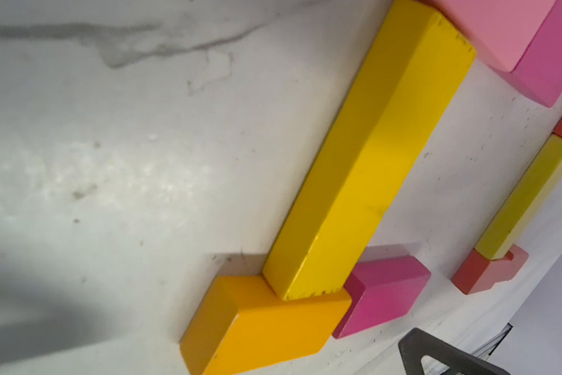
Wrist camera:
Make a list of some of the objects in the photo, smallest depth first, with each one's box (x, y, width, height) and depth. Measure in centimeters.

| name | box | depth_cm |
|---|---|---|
| pink block | [332, 256, 99, 83] | 16.8 |
| red block | [452, 245, 76, 50] | 27.5 |

